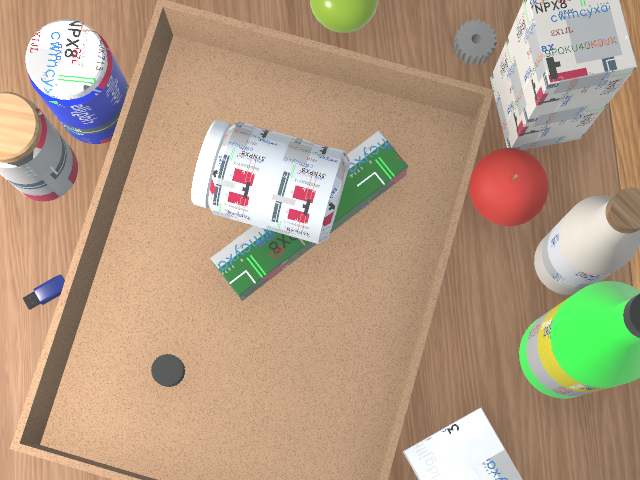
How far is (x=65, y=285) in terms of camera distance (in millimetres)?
1006

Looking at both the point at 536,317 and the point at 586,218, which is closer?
the point at 586,218

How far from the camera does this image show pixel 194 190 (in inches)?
39.02

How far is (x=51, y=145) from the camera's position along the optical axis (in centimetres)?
99.1

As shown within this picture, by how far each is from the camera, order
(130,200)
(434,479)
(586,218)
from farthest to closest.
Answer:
(130,200) → (434,479) → (586,218)

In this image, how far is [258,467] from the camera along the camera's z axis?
1049mm

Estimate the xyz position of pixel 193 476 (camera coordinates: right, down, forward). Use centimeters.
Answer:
(-10.9, 20.4, 104.8)

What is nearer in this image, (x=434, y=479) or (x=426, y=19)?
(x=434, y=479)

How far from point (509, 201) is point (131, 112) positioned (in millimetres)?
332

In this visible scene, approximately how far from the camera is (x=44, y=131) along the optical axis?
3.183 feet

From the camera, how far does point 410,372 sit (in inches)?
39.03

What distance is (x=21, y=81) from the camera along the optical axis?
111.6 cm

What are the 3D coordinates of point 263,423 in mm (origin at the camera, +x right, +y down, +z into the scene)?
(-49, 159, 1056)

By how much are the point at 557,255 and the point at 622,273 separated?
12.4cm

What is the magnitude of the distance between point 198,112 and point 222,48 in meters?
0.064

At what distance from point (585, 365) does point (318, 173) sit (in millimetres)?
261

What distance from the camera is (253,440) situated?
3.455ft
